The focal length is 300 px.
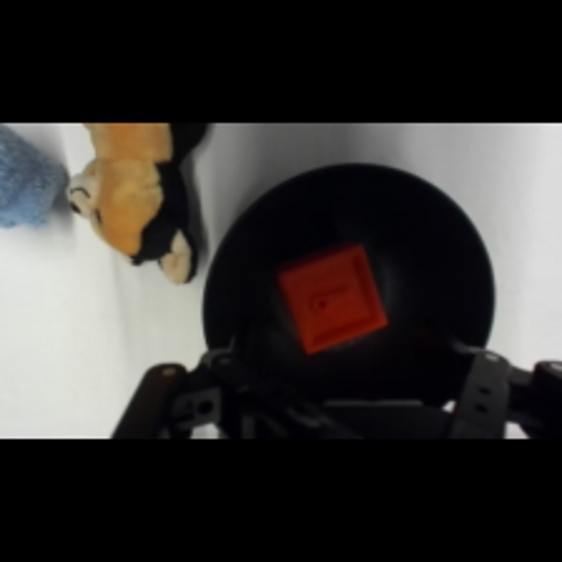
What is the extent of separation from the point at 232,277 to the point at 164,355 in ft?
0.34

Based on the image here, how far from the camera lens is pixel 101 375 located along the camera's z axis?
0.25 meters

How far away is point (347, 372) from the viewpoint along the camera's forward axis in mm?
242

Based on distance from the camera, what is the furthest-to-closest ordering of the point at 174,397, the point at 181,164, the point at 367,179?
the point at 181,164 > the point at 367,179 > the point at 174,397

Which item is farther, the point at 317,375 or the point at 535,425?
the point at 317,375

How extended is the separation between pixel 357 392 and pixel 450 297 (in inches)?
3.79

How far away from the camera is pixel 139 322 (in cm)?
24.4

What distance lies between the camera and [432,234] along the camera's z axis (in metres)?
0.20

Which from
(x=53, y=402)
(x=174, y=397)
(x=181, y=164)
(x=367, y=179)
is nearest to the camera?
(x=174, y=397)

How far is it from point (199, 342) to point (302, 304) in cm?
10.3

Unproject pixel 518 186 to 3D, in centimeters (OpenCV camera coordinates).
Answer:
(17.9, -7.5, 23.0)

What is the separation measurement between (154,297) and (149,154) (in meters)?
0.11

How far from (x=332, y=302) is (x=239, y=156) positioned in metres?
0.13

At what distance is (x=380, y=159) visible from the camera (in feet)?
0.74

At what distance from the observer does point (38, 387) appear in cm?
25.3

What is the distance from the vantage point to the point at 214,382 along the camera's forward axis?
4.01 inches

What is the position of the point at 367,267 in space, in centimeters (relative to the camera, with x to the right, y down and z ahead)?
(5.4, -1.1, 19.1)

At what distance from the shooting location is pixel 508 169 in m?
0.23

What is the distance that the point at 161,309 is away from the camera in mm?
243

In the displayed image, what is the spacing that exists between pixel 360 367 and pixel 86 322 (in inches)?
8.74

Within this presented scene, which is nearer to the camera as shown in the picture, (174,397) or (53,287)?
(174,397)

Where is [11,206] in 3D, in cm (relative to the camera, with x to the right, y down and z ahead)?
(-16.1, -4.6, 18.0)
